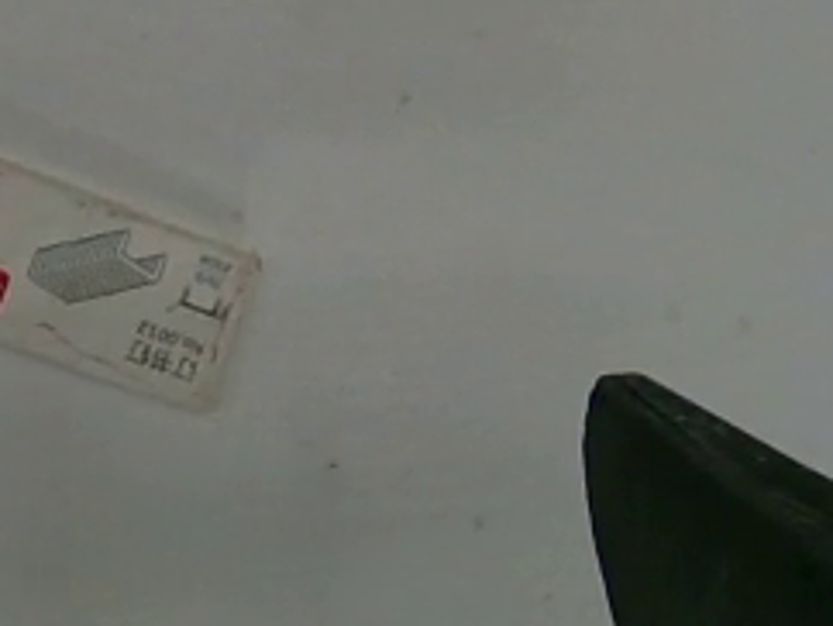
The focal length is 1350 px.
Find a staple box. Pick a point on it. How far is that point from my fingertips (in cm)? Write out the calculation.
Where the fingertips would meet: at (170, 394), depth ≈ 14.9 cm
Staple box: at (101, 325), depth ≈ 23.3 cm
Ahead = object depth − fingertip depth = 23.3 − 14.9 = 8.4 cm
Right of the fingertips ≈ -1.5 cm
Down from the fingertips ≈ -0.2 cm
Straight-line distance = √(ahead² + right² + down²) = √(8.4² + (-1.5)² + (-0.2)²) = 8.5 cm
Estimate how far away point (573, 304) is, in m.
0.273
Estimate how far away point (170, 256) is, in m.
0.236
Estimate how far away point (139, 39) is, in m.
0.242
